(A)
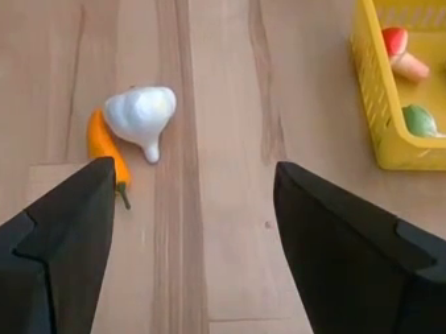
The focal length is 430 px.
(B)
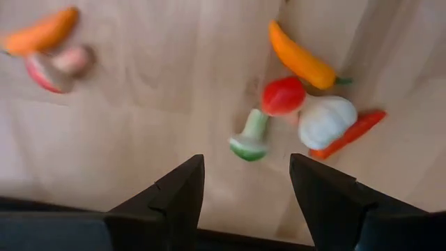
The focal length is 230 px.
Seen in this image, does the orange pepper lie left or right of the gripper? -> right
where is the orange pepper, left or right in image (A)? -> left
